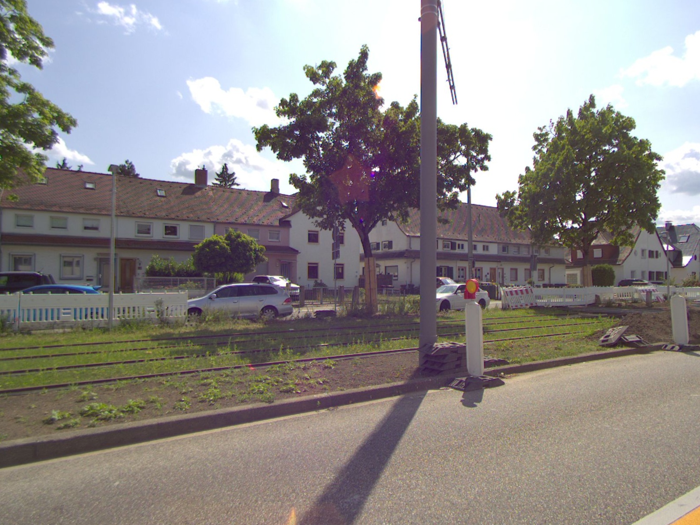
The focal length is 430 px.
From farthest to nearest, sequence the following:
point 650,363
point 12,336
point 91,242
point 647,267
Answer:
point 647,267, point 91,242, point 12,336, point 650,363

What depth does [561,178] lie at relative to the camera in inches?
931

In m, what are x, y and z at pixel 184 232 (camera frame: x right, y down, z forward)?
(-12.00, -2.06, 31.22)

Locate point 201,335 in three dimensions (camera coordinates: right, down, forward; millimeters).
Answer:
(-3929, 1854, 11359)

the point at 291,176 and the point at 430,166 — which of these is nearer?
the point at 430,166

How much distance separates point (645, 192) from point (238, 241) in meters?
24.2

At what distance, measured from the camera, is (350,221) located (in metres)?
17.3

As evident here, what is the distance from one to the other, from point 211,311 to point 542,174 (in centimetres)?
1932

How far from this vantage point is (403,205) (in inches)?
767

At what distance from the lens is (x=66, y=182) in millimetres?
29820

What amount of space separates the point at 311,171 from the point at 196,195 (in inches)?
784

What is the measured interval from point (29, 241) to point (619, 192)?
3448cm

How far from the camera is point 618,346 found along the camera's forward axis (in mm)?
9114

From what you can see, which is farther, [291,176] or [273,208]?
[273,208]

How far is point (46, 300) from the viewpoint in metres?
11.9

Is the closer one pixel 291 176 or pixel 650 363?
pixel 650 363

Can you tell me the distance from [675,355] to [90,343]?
497 inches

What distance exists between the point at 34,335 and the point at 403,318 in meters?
11.1

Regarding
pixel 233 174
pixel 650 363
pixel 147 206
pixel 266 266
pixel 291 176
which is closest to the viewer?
pixel 650 363

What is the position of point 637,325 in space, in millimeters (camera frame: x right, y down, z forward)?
(7234, 1531, 10887)

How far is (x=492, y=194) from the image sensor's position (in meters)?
28.6

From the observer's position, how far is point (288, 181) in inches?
782

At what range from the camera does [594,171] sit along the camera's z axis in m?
25.8
